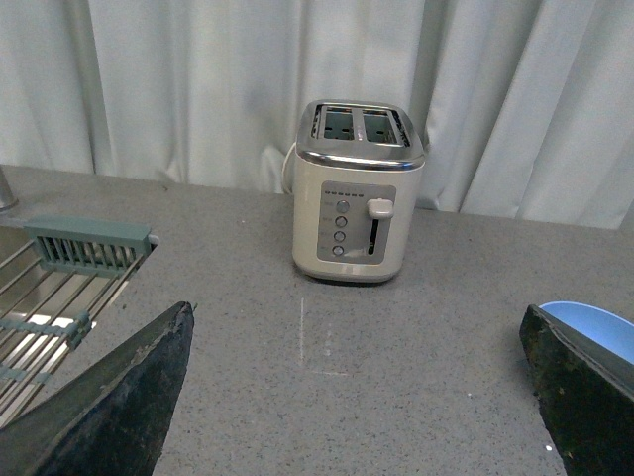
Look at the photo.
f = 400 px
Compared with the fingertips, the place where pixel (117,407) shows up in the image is lower.
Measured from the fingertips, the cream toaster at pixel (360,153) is 14 inches away.
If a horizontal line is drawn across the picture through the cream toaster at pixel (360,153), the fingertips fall below it.
